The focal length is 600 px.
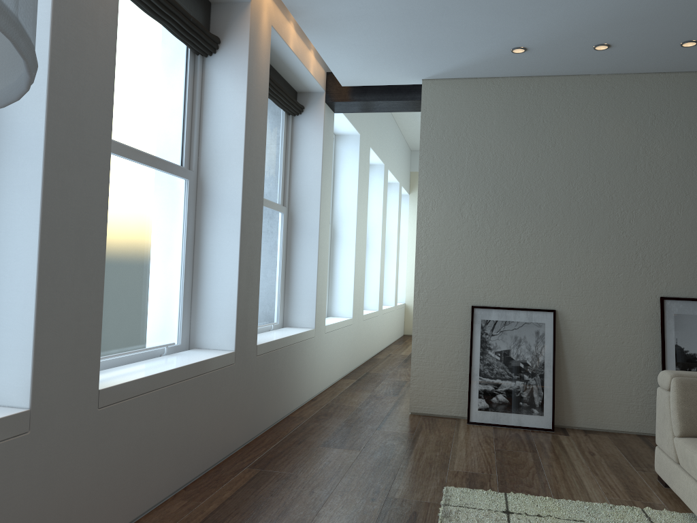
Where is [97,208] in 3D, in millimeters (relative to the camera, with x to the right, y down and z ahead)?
(-1032, -217, 2484)

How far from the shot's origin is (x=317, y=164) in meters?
5.92

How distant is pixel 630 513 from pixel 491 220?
8.87 feet

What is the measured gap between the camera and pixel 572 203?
513 cm

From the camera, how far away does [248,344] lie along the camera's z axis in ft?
13.7

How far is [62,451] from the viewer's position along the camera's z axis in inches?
91.7

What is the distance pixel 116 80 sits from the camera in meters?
3.20

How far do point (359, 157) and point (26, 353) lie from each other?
589cm

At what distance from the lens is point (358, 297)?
7899 millimetres

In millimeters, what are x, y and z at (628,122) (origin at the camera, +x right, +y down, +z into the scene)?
(2345, -1160, 5054)

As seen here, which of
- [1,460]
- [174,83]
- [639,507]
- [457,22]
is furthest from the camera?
[457,22]

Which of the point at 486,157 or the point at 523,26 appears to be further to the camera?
the point at 486,157

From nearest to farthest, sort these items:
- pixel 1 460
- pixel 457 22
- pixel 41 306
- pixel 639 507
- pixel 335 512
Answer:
1. pixel 1 460
2. pixel 41 306
3. pixel 335 512
4. pixel 639 507
5. pixel 457 22

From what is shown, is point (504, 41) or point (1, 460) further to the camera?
point (504, 41)

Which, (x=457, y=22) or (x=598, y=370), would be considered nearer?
(x=457, y=22)

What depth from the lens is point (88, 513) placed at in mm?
2495

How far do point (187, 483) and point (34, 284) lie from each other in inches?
67.0

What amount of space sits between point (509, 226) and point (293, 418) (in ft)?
8.09

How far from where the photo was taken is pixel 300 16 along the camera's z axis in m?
4.22

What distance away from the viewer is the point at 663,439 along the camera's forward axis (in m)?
3.64

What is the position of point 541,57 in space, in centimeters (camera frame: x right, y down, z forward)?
(153, -162, 480)

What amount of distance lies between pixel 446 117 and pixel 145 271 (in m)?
3.10

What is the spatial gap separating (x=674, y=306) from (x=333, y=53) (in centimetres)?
345
